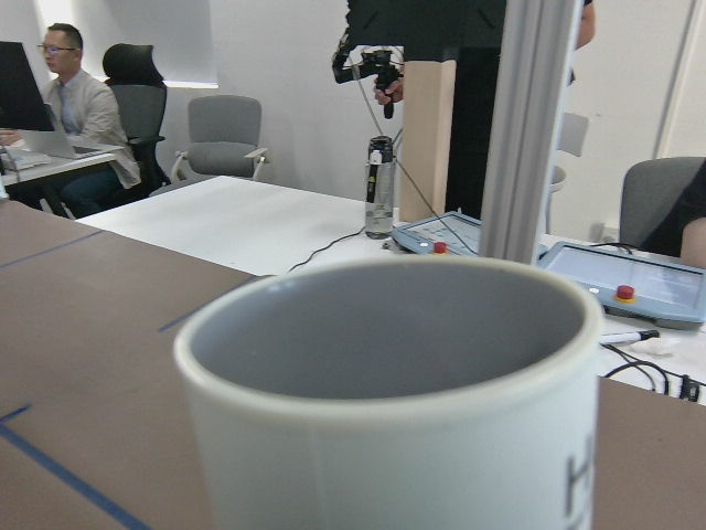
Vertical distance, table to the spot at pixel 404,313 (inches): 12
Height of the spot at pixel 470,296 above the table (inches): 12
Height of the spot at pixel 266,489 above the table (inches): 12
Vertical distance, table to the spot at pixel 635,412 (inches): 0
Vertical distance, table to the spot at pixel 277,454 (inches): 12
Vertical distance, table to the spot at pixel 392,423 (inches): 13
